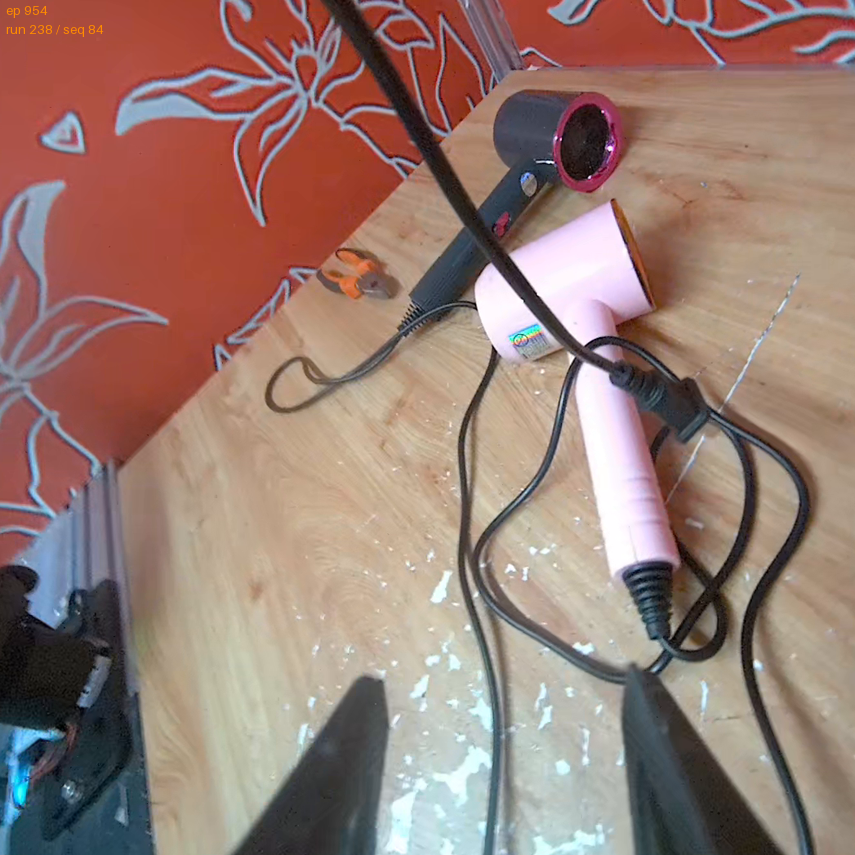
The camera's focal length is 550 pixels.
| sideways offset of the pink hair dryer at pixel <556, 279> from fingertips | Right 1.1 inches. |
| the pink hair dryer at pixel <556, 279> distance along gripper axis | 11.4 inches. |
